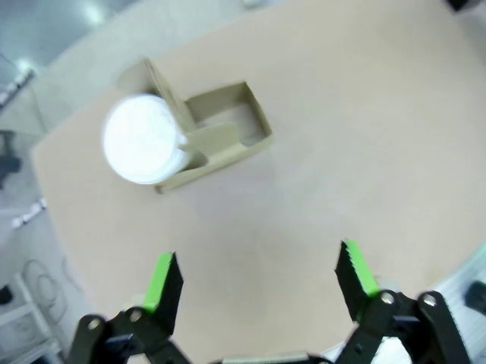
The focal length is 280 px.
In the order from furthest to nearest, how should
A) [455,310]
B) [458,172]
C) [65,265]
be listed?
[65,265] > [455,310] > [458,172]

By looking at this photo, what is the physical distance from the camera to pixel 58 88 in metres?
1.448

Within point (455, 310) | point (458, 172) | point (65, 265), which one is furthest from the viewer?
point (65, 265)

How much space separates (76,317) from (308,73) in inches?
70.42

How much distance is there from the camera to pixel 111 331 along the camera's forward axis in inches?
3.37

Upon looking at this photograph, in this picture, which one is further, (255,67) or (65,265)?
(65,265)

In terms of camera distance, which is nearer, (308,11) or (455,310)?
(308,11)

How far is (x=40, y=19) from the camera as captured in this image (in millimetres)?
1496

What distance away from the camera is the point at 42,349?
3.938 feet

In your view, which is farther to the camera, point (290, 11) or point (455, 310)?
point (455, 310)

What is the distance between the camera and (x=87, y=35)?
1.454 metres

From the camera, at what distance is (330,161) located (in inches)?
16.59

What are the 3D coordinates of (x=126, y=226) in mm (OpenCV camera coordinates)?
(-198, 69, 438)

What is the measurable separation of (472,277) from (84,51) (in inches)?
87.20

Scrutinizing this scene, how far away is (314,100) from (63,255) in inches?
64.63

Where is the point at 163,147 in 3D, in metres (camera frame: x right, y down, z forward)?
(-0.078, -0.037, 0.258)

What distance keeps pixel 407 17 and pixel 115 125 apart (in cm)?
57.0

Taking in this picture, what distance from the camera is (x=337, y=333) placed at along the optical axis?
41.2cm

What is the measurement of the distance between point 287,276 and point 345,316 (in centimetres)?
13.0

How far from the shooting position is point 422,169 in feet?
1.347

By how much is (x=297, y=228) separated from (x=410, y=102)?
30.4 cm

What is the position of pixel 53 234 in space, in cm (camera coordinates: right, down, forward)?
(-116.6, 30.0, 140.1)

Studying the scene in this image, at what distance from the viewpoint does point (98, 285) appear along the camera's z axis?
438mm
